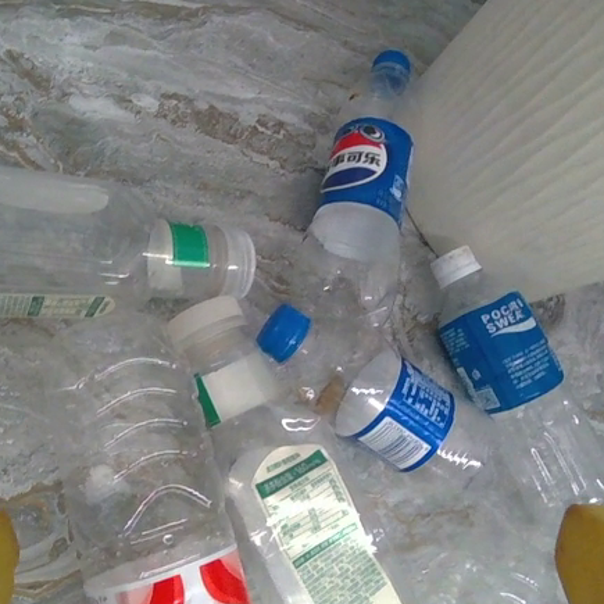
Query: Toward which side of the picture must the red-printed bottle located at (165, 590) be pushed to come into line with the gripper?
Result: right
Query: Moving left or right — which one takes the gripper toward the blue-labelled bottle located at (496, 343)?
Result: right
Query: If someone dragged the red-printed bottle located at (165, 590) to the blue-labelled bottle located at (496, 343), would that drag bring the object closer to the camera or farther from it?
Result: farther
